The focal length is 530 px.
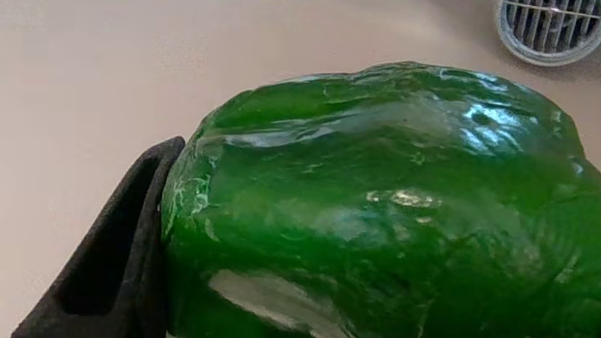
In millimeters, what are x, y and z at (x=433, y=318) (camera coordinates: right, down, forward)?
(19, 21, 75)

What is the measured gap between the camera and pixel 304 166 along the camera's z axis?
0.081m

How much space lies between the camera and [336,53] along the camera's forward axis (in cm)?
24.6

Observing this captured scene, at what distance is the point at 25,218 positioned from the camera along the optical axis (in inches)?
7.38

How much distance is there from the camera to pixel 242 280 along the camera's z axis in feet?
0.268

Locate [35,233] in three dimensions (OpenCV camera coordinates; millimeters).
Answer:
(-91, 22, 184)

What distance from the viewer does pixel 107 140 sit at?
0.208 metres

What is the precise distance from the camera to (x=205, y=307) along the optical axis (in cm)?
8.8

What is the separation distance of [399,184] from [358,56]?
0.180 metres

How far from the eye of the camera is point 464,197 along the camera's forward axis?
2.90 inches

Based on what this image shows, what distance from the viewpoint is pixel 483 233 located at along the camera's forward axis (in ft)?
0.237

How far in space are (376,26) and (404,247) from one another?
0.673 ft

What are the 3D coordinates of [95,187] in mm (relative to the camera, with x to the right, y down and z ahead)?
(-74, 7, 195)

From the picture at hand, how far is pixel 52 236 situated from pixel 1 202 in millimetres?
25

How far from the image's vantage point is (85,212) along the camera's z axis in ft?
0.618
